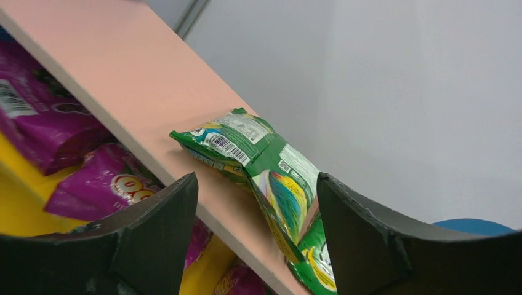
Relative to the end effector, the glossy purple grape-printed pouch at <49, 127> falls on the left.
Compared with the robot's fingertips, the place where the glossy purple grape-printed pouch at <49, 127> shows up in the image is higher.
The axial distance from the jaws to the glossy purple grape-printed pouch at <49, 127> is 81 mm.
